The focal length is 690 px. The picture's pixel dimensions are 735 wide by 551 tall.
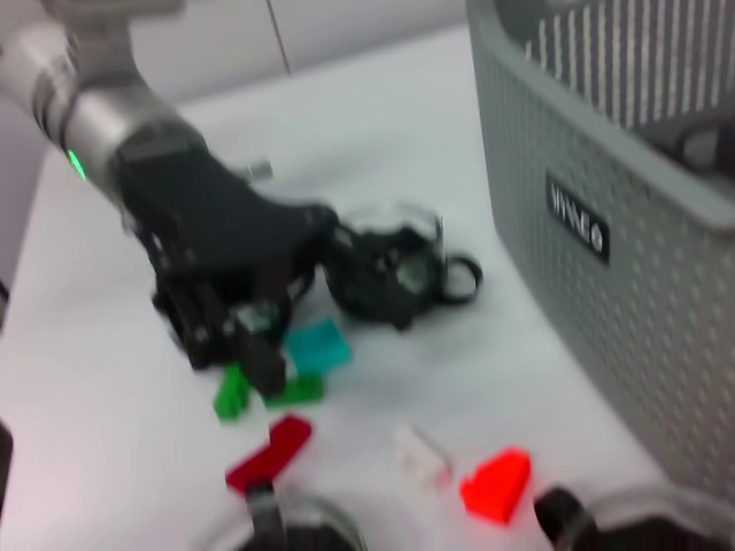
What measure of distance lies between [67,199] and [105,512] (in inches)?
14.24

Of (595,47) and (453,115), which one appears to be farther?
(453,115)

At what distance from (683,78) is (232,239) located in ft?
1.137

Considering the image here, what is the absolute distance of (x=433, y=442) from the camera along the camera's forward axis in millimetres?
344

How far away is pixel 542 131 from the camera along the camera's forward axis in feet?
1.009

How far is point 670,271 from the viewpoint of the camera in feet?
0.796

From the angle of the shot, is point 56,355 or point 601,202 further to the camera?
point 56,355

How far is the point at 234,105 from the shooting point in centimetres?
71.5

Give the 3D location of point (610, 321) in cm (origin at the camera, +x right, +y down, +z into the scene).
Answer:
(10.2, 1.9, 30.4)

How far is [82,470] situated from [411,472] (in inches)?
7.03

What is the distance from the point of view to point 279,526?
0.960 feet

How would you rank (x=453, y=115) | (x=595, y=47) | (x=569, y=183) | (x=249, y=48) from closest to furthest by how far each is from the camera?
(x=569, y=183) → (x=595, y=47) → (x=453, y=115) → (x=249, y=48)

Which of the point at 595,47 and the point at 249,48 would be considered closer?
the point at 595,47

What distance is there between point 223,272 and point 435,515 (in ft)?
0.471

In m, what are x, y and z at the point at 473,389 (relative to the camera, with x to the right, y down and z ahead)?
(0.052, 0.058, 0.365)

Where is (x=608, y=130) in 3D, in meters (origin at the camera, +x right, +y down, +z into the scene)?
(0.082, -0.052, 0.247)

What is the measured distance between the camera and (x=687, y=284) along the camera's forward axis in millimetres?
236

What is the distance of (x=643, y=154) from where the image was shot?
0.759 ft

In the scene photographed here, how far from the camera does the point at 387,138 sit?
59.8cm

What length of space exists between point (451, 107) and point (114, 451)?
402 millimetres

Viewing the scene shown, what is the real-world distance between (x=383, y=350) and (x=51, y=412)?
199 mm

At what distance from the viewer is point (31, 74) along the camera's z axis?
0.364 metres

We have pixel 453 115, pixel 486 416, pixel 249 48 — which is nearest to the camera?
pixel 486 416
